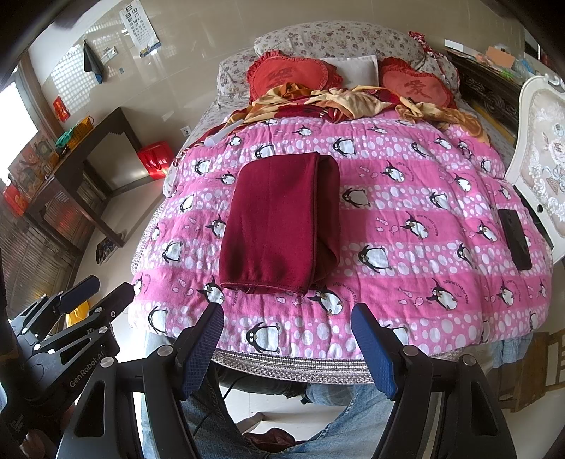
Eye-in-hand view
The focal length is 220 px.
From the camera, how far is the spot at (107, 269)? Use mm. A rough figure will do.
Around 1204 mm
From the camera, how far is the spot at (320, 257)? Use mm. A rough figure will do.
Around 321 mm
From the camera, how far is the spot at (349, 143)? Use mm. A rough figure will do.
Around 447 mm
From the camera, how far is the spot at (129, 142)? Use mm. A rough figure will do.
Around 1324 mm
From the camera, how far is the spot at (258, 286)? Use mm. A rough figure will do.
Around 320 mm
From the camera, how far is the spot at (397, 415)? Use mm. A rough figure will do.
Around 45 mm
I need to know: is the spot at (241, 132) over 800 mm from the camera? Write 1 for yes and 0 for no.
0
